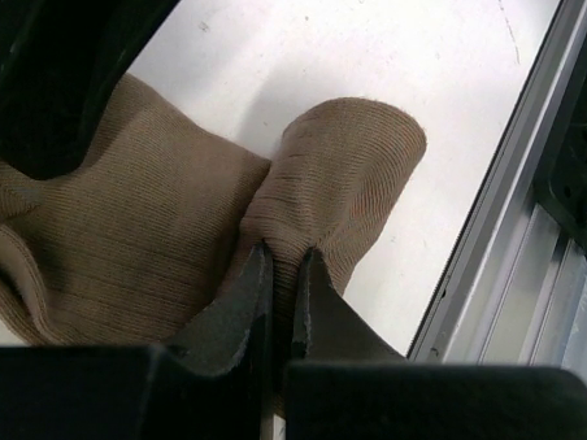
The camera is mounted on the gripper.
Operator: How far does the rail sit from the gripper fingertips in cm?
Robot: 15
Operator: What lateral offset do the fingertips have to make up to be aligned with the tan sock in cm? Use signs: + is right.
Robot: -4
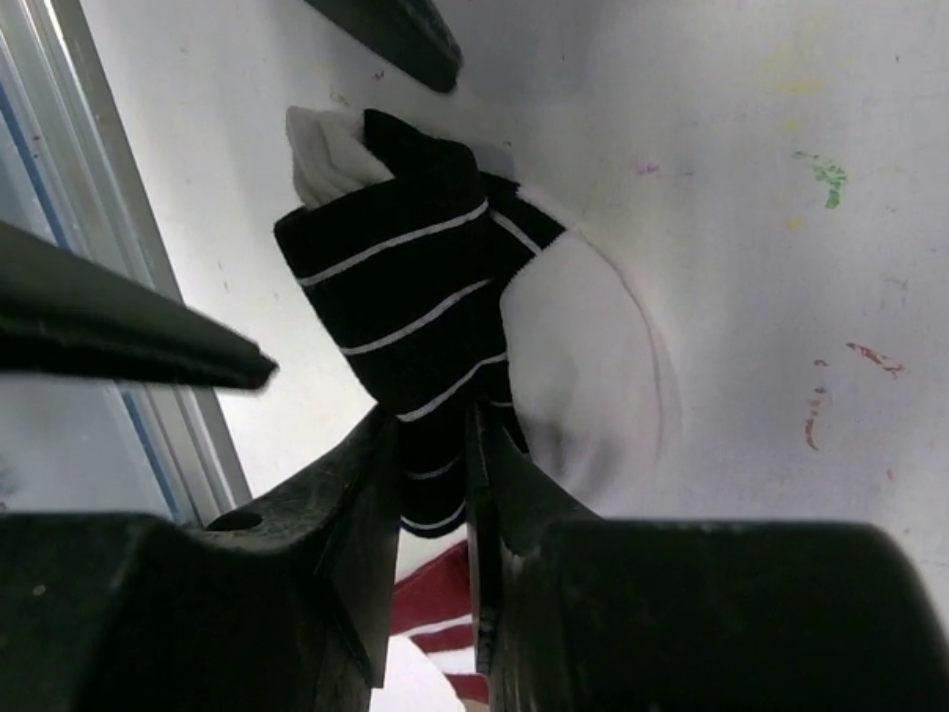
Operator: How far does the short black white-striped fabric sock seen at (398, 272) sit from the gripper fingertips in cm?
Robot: 4
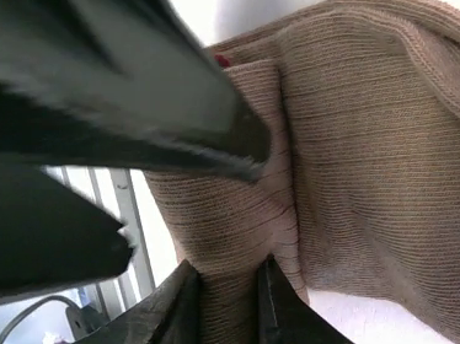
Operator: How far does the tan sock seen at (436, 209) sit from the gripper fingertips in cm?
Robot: 7
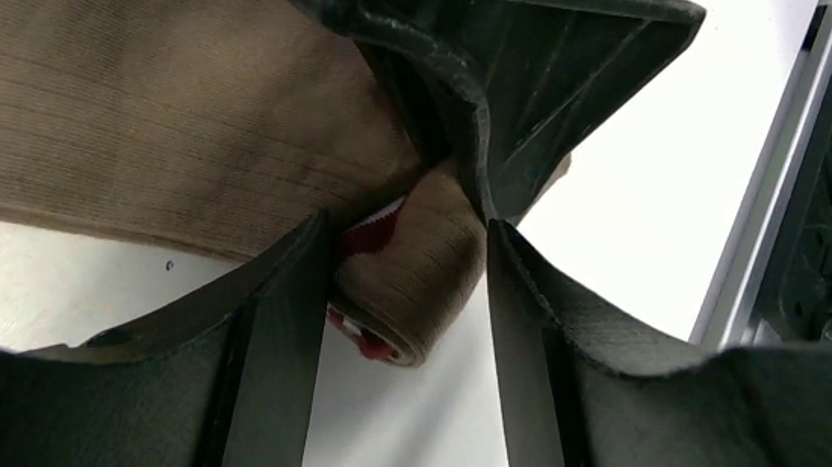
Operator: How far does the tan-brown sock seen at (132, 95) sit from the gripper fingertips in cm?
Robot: 8
